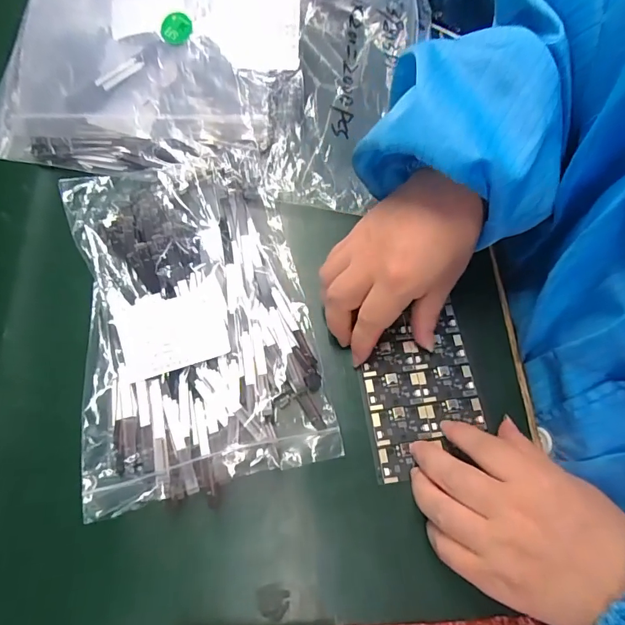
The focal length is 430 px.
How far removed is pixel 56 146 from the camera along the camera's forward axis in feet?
1.125

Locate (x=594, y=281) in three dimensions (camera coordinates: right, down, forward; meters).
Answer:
(0.153, -0.017, 0.235)

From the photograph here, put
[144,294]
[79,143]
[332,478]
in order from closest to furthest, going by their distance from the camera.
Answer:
1. [332,478]
2. [144,294]
3. [79,143]

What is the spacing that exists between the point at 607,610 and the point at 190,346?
260 mm

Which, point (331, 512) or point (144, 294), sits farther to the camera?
point (144, 294)

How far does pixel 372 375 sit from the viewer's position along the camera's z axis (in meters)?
0.293

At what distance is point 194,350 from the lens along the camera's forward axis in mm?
292

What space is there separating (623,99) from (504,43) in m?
0.080

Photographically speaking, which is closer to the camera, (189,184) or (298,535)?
(298,535)

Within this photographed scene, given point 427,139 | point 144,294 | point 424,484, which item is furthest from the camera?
point 144,294

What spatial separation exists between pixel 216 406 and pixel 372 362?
0.354 ft

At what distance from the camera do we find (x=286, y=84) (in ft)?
1.097

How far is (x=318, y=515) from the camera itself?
0.263m

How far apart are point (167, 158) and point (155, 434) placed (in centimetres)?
21.2

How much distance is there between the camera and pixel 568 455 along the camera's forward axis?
0.264m

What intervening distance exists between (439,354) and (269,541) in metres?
0.162

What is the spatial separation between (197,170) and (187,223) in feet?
0.185

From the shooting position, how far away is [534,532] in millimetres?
210

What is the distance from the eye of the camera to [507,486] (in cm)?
22.6

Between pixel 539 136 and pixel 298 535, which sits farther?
pixel 298 535

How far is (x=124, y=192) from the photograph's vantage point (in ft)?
1.091

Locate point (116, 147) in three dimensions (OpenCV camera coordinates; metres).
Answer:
(-0.158, -0.133, 0.348)

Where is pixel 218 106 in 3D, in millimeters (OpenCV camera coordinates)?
(-75, -165, 345)
